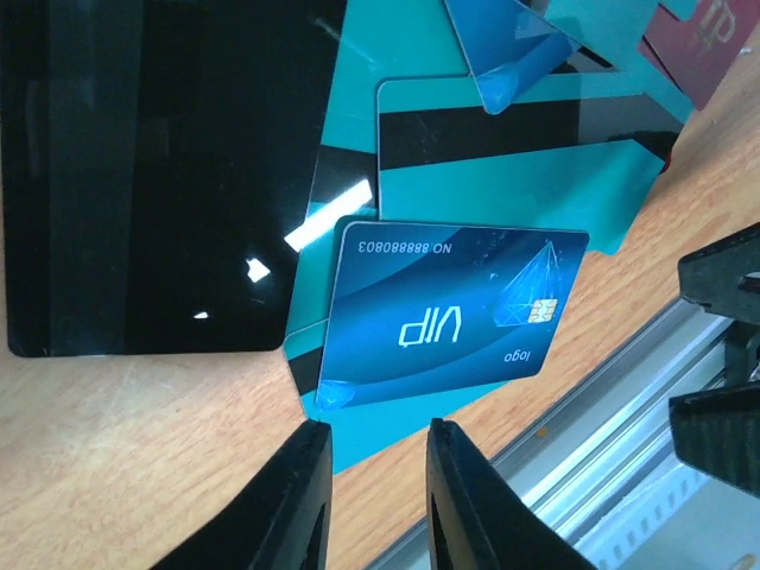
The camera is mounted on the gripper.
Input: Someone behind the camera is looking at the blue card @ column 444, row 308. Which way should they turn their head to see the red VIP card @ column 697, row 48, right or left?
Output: right
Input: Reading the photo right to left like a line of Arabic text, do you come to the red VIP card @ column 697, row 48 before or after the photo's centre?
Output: before
